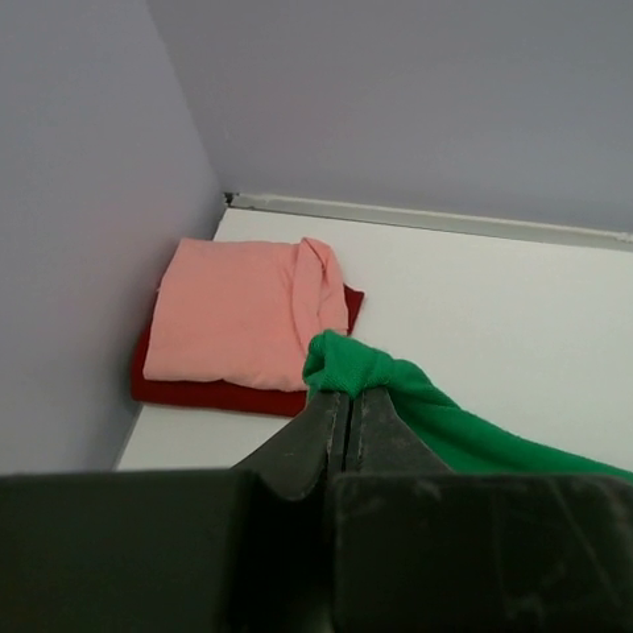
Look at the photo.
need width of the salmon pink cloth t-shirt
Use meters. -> 0.232 m
